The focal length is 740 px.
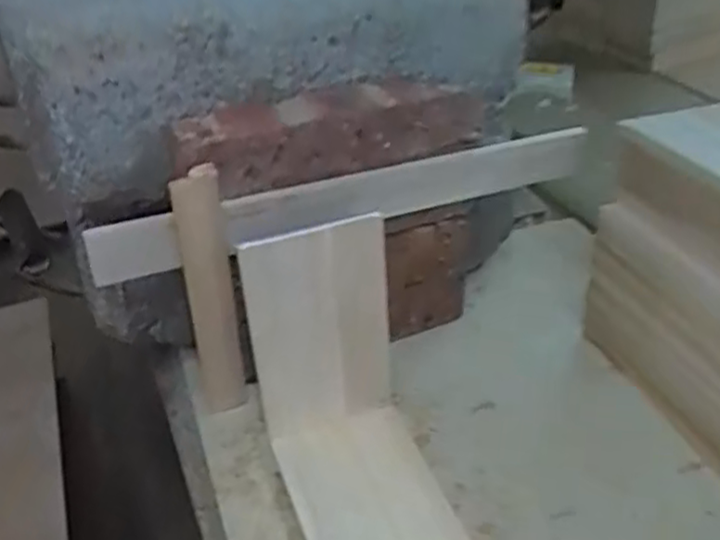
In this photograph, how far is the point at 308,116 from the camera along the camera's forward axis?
46.3cm

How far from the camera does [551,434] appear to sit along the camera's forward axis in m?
0.51

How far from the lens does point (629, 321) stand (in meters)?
0.53

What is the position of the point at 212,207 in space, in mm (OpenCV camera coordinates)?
(-88, -37, 442)

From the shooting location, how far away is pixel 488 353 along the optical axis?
60.3 cm

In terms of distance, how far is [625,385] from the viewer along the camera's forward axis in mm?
546

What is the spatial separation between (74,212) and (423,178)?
23.0cm

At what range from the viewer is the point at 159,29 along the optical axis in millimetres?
444

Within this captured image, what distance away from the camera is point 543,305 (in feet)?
1.96

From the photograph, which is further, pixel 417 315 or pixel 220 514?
pixel 417 315

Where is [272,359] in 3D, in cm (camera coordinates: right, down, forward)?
(-5.6, 5.7, 47.2)

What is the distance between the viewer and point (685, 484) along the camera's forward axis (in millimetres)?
471

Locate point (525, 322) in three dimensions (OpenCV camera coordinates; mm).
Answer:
(135, 43, 603)

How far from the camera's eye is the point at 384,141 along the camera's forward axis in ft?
1.55

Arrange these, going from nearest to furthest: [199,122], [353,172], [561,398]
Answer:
[199,122]
[353,172]
[561,398]

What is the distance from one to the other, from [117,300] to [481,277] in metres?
0.30

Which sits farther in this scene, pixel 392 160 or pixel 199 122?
pixel 392 160

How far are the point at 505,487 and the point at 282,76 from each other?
29.7cm

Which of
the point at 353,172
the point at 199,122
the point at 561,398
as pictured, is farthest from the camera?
the point at 561,398

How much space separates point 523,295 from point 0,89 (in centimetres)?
43.0

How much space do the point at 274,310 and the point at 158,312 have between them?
13.5 cm

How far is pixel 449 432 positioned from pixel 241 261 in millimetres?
191

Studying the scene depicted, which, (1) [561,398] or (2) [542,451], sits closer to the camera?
(2) [542,451]
